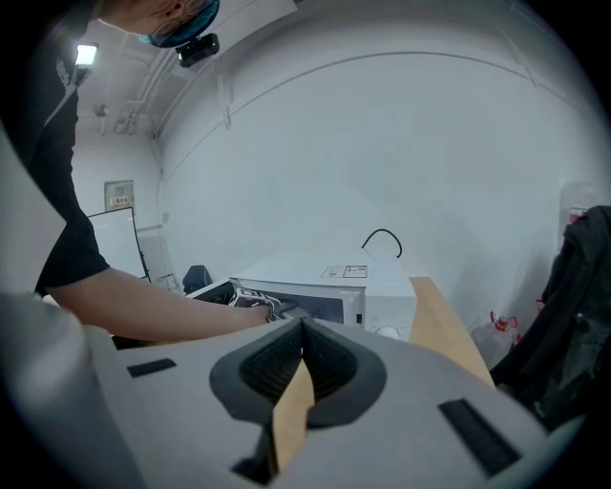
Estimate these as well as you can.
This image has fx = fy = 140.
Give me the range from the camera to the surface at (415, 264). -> 25 inches.
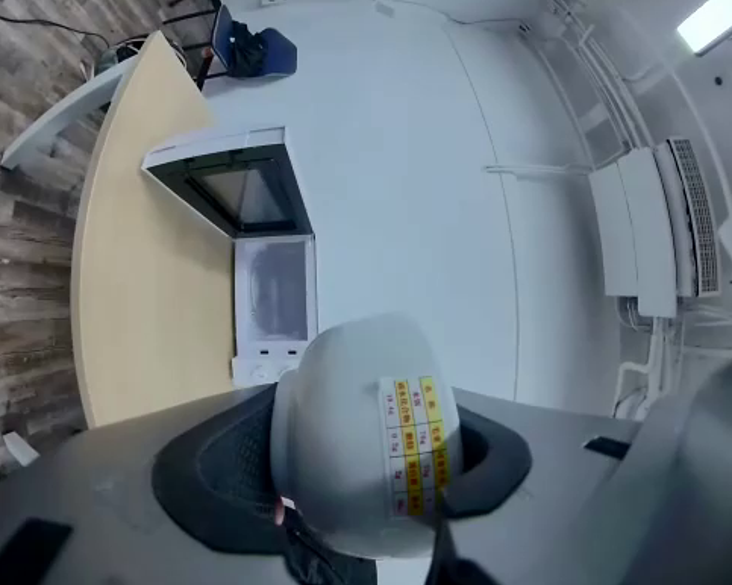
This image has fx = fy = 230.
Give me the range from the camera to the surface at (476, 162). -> 48 inches.
